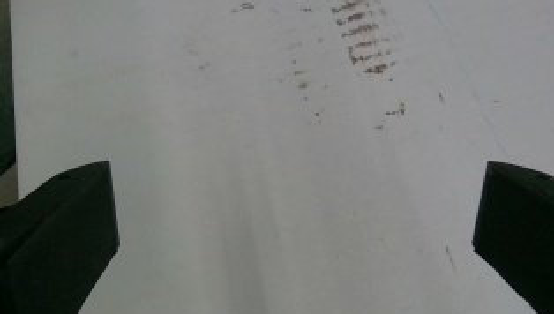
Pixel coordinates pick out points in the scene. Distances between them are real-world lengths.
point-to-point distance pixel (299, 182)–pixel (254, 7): 13.3 cm
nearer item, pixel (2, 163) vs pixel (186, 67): Pixel (186, 67)
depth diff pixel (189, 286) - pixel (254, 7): -6.5 cm
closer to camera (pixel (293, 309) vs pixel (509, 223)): Pixel (509, 223)
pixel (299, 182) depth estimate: 23.5 cm
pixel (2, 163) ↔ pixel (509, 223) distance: 48.4 cm
